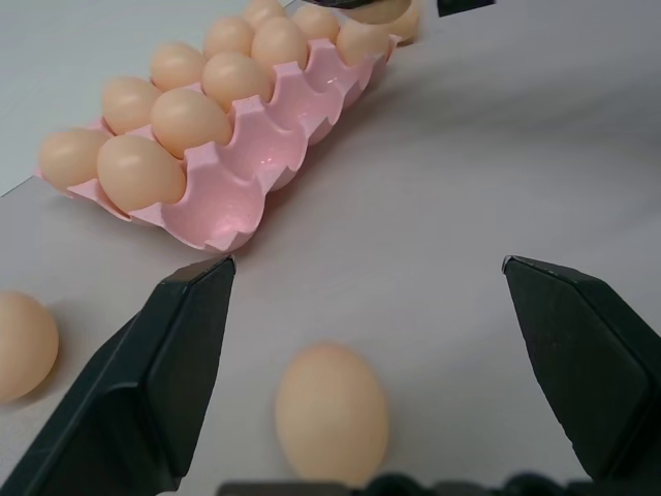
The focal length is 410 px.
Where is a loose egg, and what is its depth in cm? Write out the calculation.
Location: (331, 416)
Edge pixels: (275, 414), (388, 414)
Size in pixels = 388 - 275 = 113 px
Actual size: about 3.8 cm
Depth = focal length * actual size / size in pixels = 410 * 3.8 / 113 = 13.8 cm
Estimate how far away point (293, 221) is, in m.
0.23
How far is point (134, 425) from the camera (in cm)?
6.1
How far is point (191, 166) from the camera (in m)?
0.21
